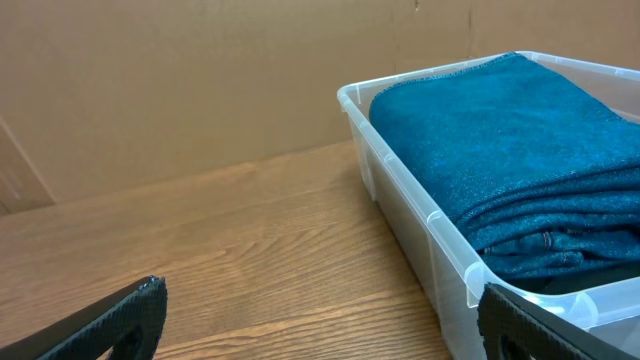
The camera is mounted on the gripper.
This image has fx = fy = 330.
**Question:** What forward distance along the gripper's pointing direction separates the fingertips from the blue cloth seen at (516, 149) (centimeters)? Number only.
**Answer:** 15.2

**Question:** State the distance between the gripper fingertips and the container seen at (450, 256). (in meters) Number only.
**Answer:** 0.091

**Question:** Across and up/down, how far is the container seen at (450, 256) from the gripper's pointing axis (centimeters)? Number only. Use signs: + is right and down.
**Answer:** (6.4, 3.2)

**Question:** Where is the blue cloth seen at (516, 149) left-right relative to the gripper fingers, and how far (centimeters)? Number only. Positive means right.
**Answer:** 14.3

